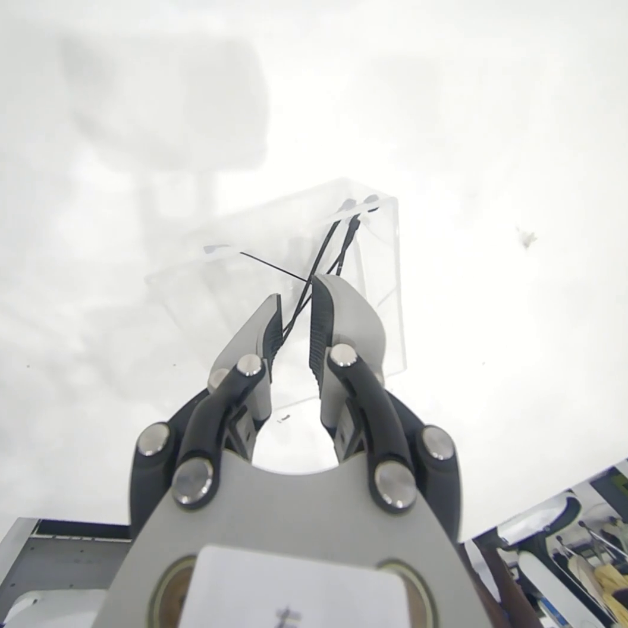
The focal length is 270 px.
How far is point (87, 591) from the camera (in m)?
0.44
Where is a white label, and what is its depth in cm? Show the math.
Location: (297, 589)
Edges: (189, 586), (406, 586)
Size in pixels = 406 - 189 = 217 px
Physical size ≈ 3.5 cm
Distance = focal length * physical size / size in pixels = 270 * 3.5 / 217 = 4.4 cm
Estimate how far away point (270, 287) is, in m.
0.15
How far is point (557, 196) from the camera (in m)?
0.15
